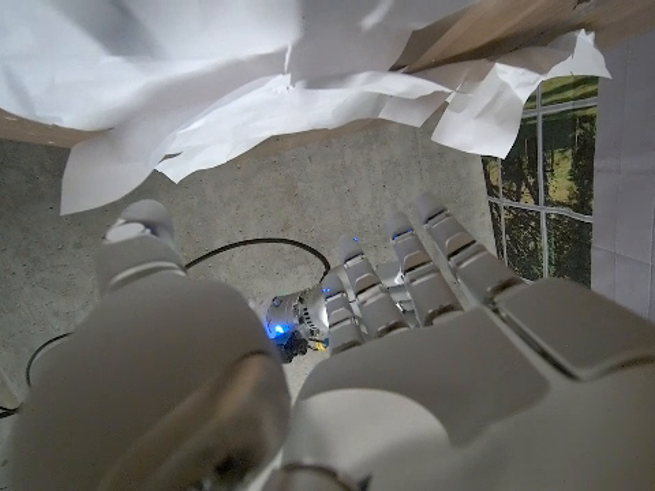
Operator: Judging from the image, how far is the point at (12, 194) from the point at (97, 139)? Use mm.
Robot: 767
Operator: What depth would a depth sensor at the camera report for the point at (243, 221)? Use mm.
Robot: 835
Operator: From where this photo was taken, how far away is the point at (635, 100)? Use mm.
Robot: 434
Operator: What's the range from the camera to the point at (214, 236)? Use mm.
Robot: 833
